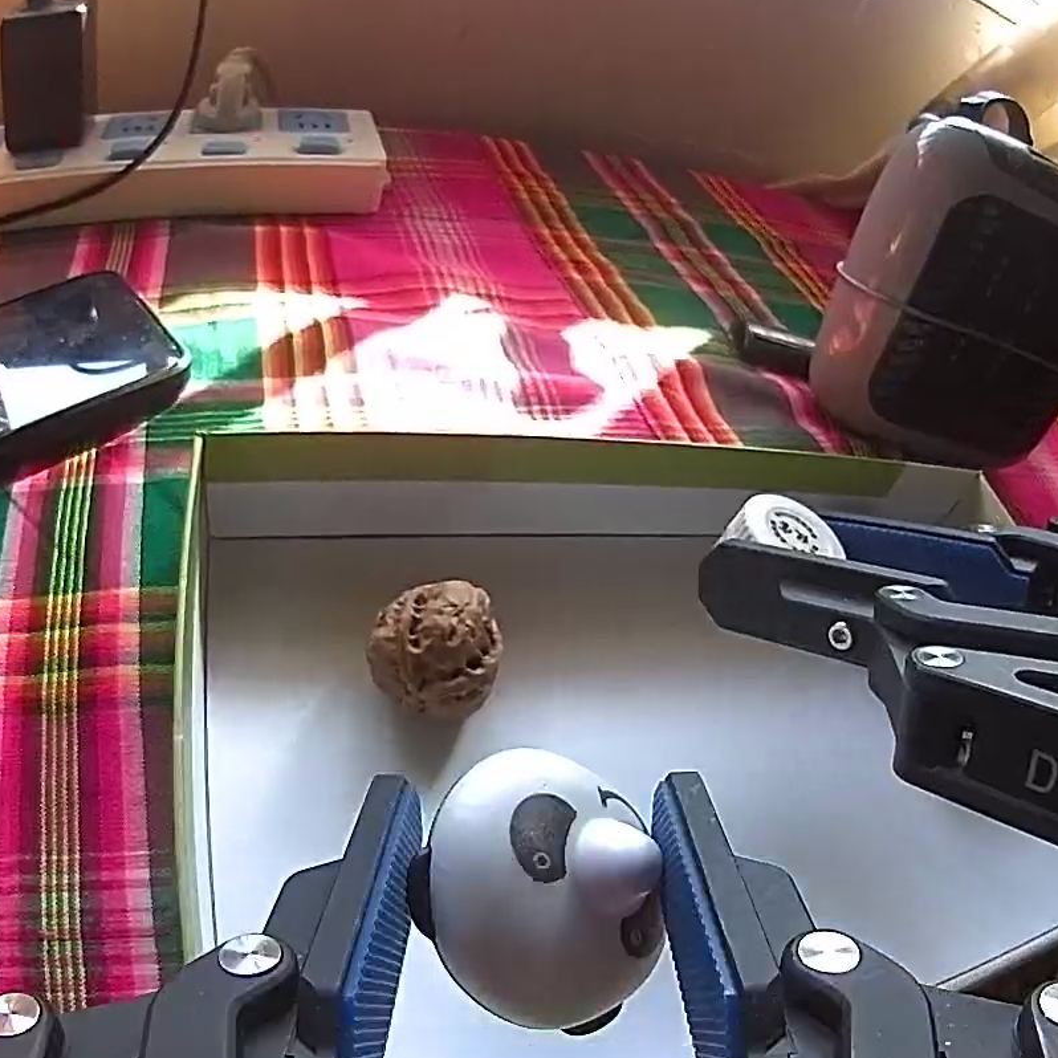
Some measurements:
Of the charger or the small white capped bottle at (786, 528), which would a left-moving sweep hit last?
the charger
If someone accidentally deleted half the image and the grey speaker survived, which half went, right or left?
left
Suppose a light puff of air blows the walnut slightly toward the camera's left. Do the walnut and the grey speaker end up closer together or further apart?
further apart
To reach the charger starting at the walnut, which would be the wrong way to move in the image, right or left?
right
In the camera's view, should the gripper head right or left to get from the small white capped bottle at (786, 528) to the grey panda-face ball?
left
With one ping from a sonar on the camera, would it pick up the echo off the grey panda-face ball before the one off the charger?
yes
